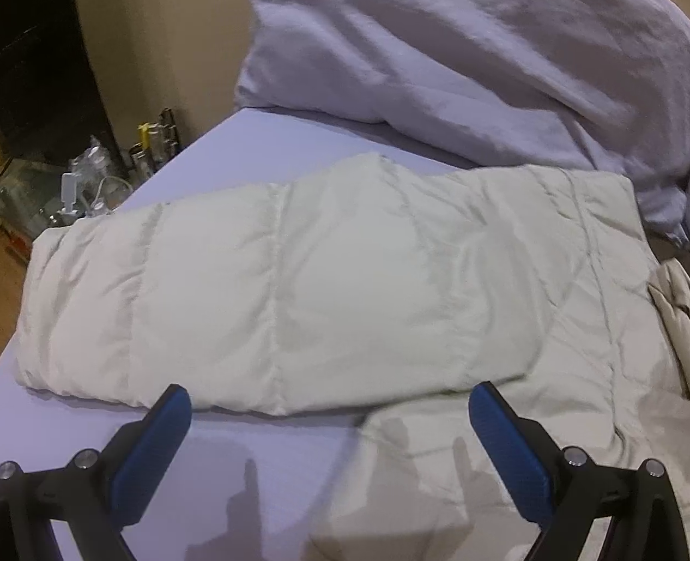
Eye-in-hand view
- Is the point at <440, 488> less than 27 centimetres from the camera? (yes/no)
- yes
- the depth at the point at <176, 227>? Give it in cm.
- I'd say 22 centimetres.
- Checking: how far is the point at <440, 488> from the point at <176, 227>? Give it in cm.
- About 23 centimetres, straight-line.
- Which one is less deep in the scene, the point at <520, 132> or the point at <326, 307>?
- Looks like the point at <326, 307>.
- Work out how far the point at <328, 115> is from the camera's viewpoint. Give it in cm.
- The camera is 39 centimetres from the point at <328, 115>.
- Along the viewing direction, how far away is the point at <276, 462>? Give it in cm.
- Approximately 16 centimetres.
